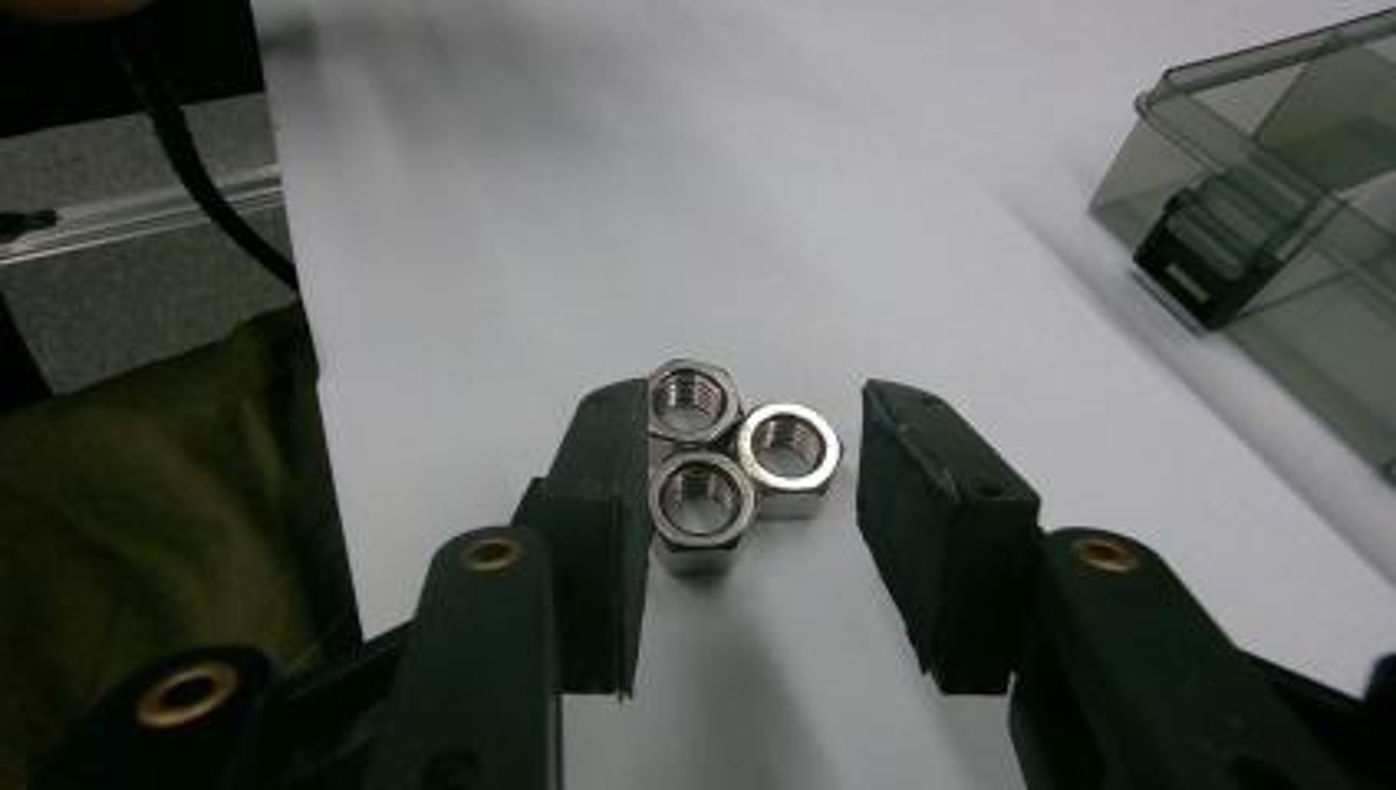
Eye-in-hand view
Measure the silver hex nut seen at (696, 403) to the steel hex nut seen at (781, 429), straight line. [cm] No need to be exact. Use a full sentence. Answer: The silver hex nut seen at (696, 403) and the steel hex nut seen at (781, 429) are 2 cm apart.
Set the gripper width for the steel hex nut seen at (781, 429): how wide is it in cm? No need to be exact. Use a full sentence. Answer: The width of the steel hex nut seen at (781, 429) is 2 cm.
i need the depth for the grey plastic box
[cm] No need to be exact. Use a full sentence. Answer: The depth at the grey plastic box is 16 cm.
